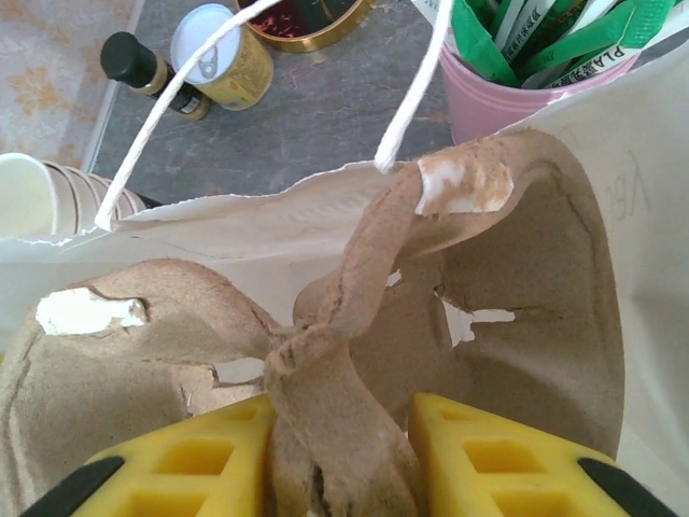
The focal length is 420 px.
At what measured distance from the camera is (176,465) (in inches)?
2.65

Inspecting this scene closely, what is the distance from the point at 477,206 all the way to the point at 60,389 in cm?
11.5

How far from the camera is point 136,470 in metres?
0.060

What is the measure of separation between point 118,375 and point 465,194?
4.01 inches

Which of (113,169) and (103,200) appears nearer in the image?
(103,200)

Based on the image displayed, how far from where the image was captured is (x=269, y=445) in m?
0.070

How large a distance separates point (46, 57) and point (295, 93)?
1.039 ft

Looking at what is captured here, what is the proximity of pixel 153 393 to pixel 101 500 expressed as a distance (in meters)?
0.068

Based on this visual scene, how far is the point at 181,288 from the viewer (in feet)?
0.256

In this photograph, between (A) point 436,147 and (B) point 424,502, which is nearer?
(B) point 424,502

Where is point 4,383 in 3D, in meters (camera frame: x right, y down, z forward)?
(-0.088, 0.033, 0.107)

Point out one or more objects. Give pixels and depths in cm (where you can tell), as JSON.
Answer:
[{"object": "brown cardboard cup carrier", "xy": [506, 312]}, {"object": "can", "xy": [221, 54], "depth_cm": 37.4}]

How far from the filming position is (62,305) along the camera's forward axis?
8.4cm

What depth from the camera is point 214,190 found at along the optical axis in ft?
1.426

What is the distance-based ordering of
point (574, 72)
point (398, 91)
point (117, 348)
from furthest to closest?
1. point (398, 91)
2. point (574, 72)
3. point (117, 348)

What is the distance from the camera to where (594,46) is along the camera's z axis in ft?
0.598

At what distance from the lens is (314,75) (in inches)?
16.19

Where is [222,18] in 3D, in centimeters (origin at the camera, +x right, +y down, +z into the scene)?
(-11.3, -21.2, 37.4)
